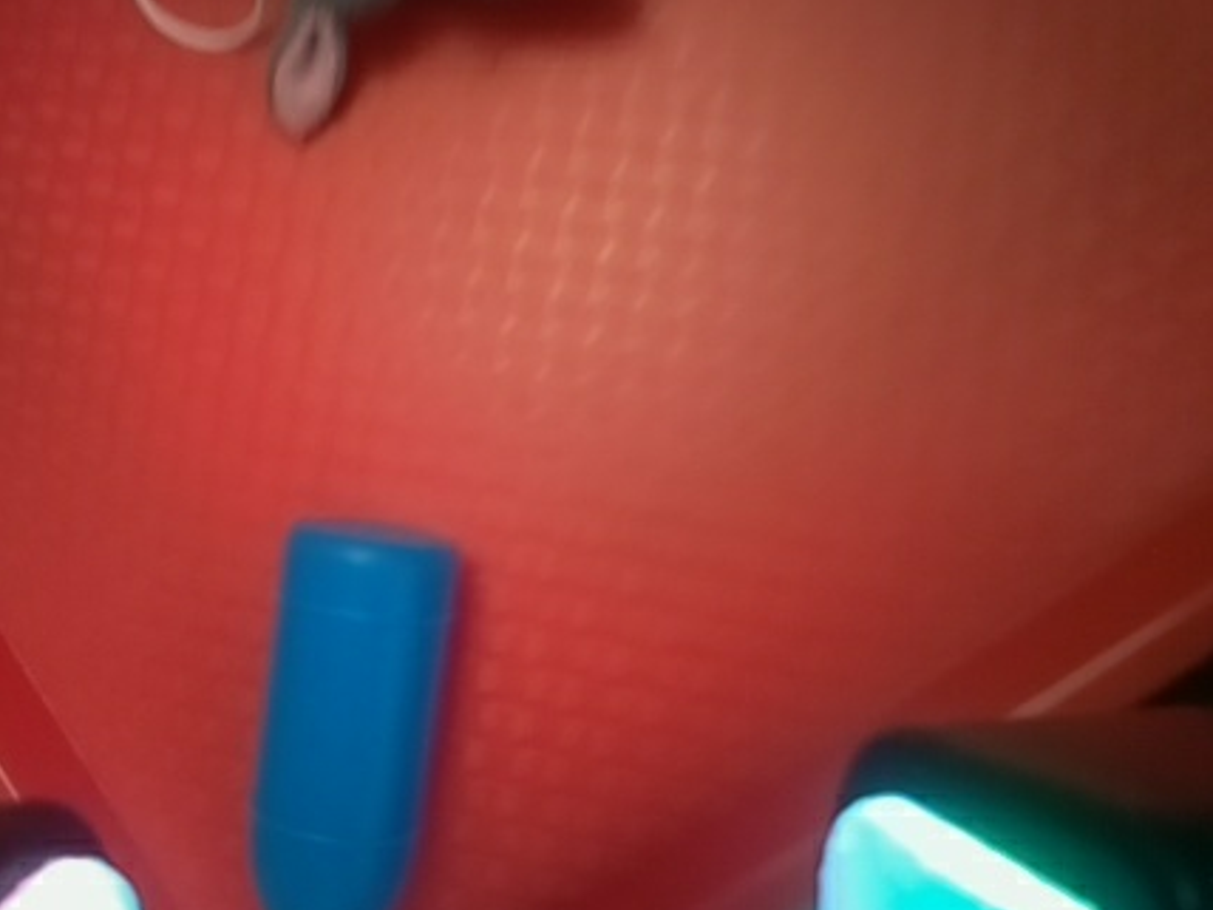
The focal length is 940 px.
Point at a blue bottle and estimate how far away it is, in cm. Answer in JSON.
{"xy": [367, 591], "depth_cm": 16.2}
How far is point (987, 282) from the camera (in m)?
0.169
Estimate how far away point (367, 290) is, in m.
0.187
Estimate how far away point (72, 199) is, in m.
0.197
